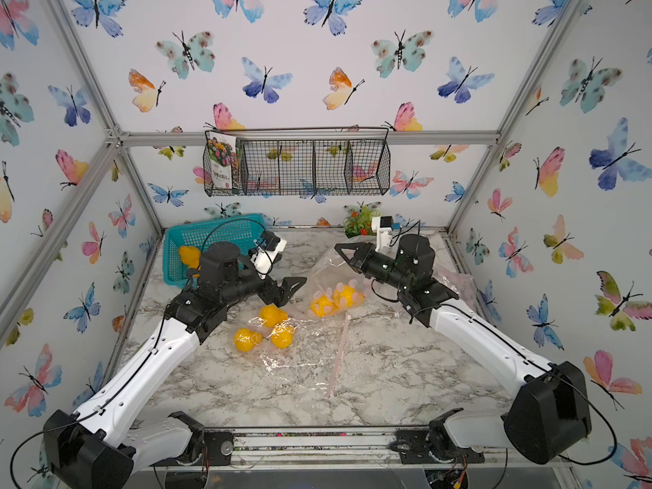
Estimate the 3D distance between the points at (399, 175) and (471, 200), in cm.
28.4
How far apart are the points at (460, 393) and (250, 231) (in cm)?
84.4
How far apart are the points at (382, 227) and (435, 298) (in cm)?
19.9
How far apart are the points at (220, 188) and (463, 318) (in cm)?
75.1
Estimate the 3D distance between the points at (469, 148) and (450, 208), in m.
0.248
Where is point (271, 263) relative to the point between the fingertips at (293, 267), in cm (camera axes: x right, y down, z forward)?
-5.0, -1.0, 1.5
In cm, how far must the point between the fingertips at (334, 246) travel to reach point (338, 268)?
6.0
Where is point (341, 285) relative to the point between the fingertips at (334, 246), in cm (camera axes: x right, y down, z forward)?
2.7, 10.0, 5.8
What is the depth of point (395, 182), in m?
1.120
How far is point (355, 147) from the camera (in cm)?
95.6
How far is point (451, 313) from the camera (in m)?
0.543
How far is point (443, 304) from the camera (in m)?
0.568
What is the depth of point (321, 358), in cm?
90.0
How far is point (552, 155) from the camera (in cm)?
78.4
